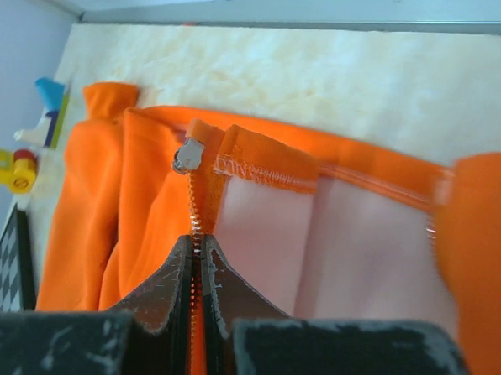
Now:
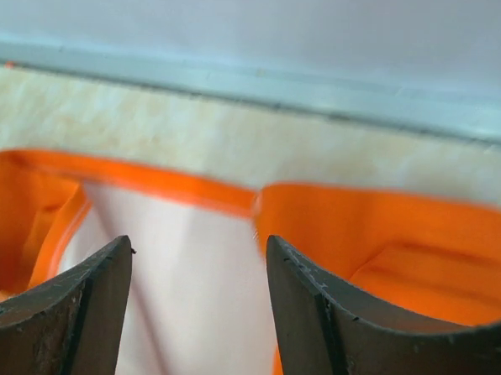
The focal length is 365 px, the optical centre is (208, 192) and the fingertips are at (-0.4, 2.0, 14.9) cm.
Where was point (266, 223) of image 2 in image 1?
[453, 224]
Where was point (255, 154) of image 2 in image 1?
[454, 111]
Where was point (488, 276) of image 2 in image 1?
out of view
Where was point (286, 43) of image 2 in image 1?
out of view
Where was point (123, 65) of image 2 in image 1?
[289, 3]
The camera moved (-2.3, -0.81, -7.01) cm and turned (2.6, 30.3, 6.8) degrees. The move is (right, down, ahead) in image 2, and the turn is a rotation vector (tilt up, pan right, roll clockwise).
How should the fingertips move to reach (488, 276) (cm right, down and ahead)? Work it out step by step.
In image 1: out of view, so can't triangulate
Estimated depth ≈ 16.3 cm
Right of the camera ≈ 12.7 cm
Down from the camera ≈ 3.8 cm
Offset = (right, down, depth) − fingertips = (12.7, 3.8, 16.3) − (-0.4, 2.0, 14.9) = (13.1, 1.8, 1.4) cm
Would closing now pinch that exact spot? no
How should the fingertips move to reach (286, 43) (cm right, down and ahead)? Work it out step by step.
In image 1: out of view, so can't triangulate
Estimated depth ≈ 23.6 cm
Right of the camera ≈ 5.0 cm
Down from the camera ≈ -9.8 cm
Offset = (right, down, depth) − fingertips = (5.0, -9.8, 23.6) − (-0.4, 2.0, 14.9) = (5.4, -11.8, 8.7) cm
Would closing now pinch that exact spot? no
